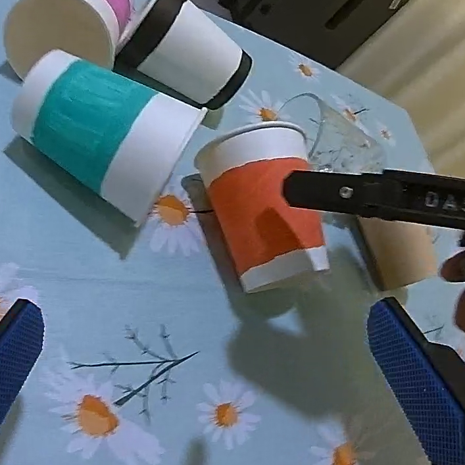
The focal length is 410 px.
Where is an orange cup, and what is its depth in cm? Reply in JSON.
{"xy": [273, 242], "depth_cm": 22.4}
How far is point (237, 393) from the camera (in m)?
0.217
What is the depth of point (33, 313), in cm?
10.5
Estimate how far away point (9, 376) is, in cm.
8.6
